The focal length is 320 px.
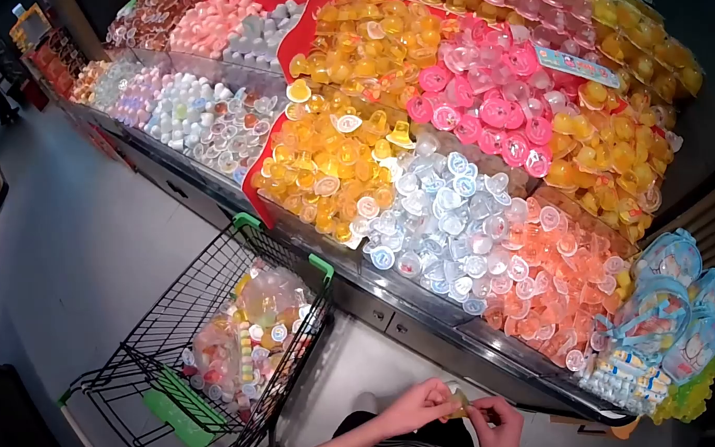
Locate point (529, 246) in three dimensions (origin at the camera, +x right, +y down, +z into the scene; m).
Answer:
(0.360, 0.040, 0.599)

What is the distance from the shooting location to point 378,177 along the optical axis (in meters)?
0.675

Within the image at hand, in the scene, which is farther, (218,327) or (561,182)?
(218,327)

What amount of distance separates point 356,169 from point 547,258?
457 millimetres

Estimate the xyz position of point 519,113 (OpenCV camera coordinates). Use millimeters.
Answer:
(326, -230, 562)

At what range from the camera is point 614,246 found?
549 millimetres

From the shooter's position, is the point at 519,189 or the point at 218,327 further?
the point at 218,327

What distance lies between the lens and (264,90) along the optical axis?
86.5 centimetres

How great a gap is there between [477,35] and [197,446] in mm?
1276

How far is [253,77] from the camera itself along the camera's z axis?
844 millimetres

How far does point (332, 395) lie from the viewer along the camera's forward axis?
1333 mm

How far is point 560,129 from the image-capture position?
0.532 meters

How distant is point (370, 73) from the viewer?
25.35 inches

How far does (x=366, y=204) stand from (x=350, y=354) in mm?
968

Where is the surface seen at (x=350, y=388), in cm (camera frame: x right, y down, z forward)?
(-2.8, 76.1, 134.7)

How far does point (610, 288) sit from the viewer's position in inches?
20.69

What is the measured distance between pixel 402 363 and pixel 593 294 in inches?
39.47

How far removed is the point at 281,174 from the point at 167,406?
2.500ft

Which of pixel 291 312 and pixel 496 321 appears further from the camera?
pixel 291 312

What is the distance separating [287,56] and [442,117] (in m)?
0.368

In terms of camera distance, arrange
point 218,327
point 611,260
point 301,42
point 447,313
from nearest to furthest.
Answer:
point 611,260, point 301,42, point 447,313, point 218,327

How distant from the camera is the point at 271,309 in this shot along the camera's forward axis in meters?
0.923

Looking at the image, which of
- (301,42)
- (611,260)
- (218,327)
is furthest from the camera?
(218,327)
